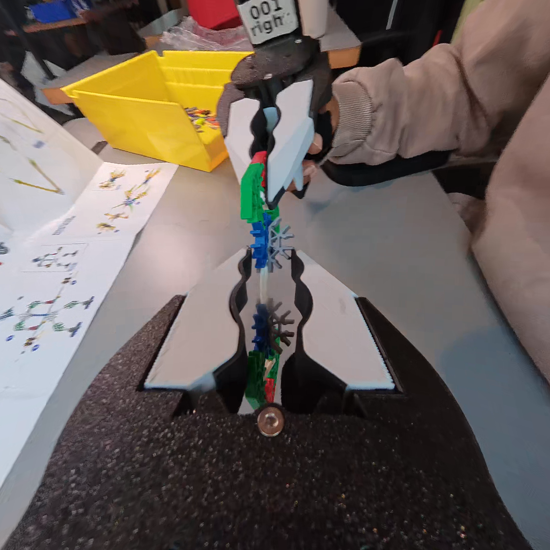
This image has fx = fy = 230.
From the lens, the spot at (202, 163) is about 0.370 m away.
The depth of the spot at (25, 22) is 2.066 m.
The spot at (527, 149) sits 0.210 m from the camera.
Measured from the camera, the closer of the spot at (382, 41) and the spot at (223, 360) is the spot at (223, 360).
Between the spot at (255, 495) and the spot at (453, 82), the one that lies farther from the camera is the spot at (453, 82).
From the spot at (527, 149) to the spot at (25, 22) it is 3.758 m.
